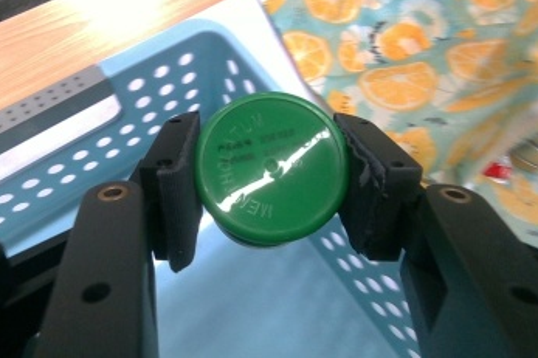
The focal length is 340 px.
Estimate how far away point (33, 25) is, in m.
0.288
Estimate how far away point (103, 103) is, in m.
0.169
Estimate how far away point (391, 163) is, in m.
0.077
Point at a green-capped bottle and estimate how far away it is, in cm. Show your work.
Position in the image: (272, 168)
Endpoints: (271, 92), (271, 245)
Span in the image = 245 - 92 = 153 px
Real span ~ 4.0 cm
Depth = focal length * real span / span in the image = 340 * 4.0 / 153 = 8.9 cm
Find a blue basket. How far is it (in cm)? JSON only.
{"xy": [148, 86], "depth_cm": 17.8}
